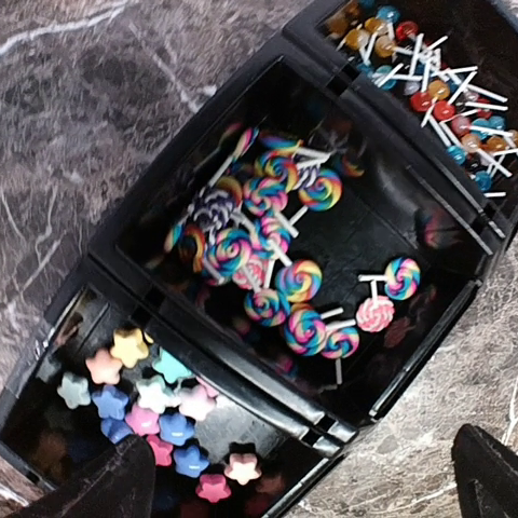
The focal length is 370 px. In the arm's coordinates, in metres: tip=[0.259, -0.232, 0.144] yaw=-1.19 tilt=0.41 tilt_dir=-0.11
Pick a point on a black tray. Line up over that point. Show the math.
Black tray: pixel (48, 439)
Where the gripper would land: (277, 386)
Error right in the picture ≈ -0.131 m
Error up in the picture ≈ -0.050 m
Picture right, in the arm's axes = (cos(yaw), sin(yaw)) = (cos(-1.19), sin(-1.19)) = (0.372, -0.928)
Picture up, in the arm's axes = (-sin(yaw), cos(yaw)) = (0.928, 0.372)
Move = error right × picture right + error up × picture up = -0.131 × (0.372, -0.928) + (-0.050) × (0.928, 0.372) = (-0.095, 0.103) m
New position = tip + move = (0.259, -0.232) + (-0.095, 0.103) = (0.164, -0.129) m
Distance to move = √((-0.095)² + 0.103²) = 0.140 m
Lined up already (within 0.02 m)? 0.140 ≥ 0.02, so no
